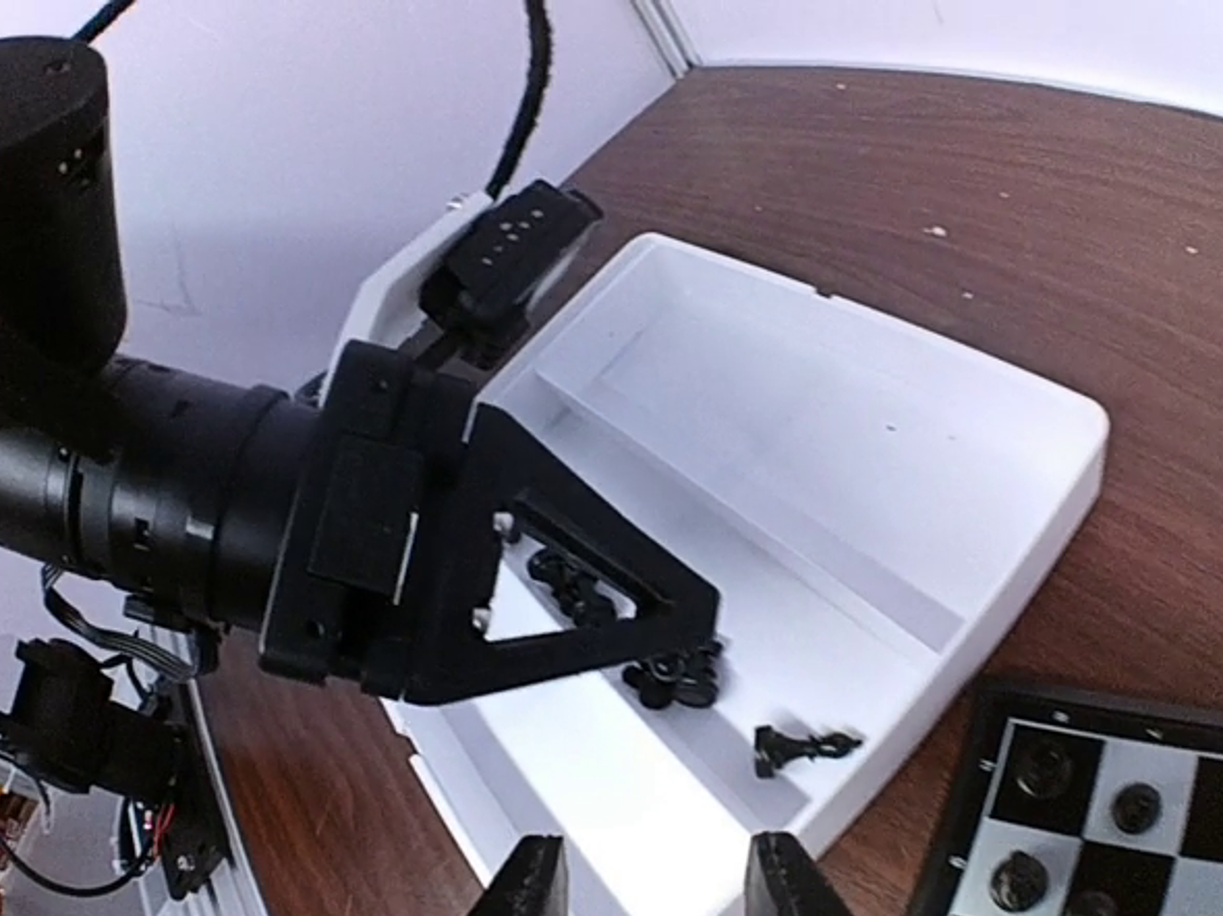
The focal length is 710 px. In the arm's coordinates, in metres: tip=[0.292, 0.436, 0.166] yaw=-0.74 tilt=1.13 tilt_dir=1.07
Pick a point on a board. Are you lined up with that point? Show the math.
Board: at (1157, 892)
Where the gripper would land, going straight down: (863, 903)
Gap right in the picture ≈ 0.093 m
Gap up in the picture ≈ -0.019 m
Picture right, in the arm's axes = (cos(yaw), sin(yaw)) = (cos(-0.74), sin(-0.74)) = (0.738, -0.674)
Picture up, in the arm's axes = (-sin(yaw), cos(yaw)) = (0.674, 0.738)
Move = gap right × picture right + gap up × picture up = 0.093 × (0.738, -0.674) + (-0.019) × (0.674, 0.738) = (0.056, -0.077) m
New position = tip + move = (0.292, 0.436) + (0.056, -0.077) = (0.348, 0.359) m
Length of the move = √(0.056² + (-0.077)²) = 0.095 m
Lined up (within 0.02 m)? 0.095 ≥ 0.02, so no
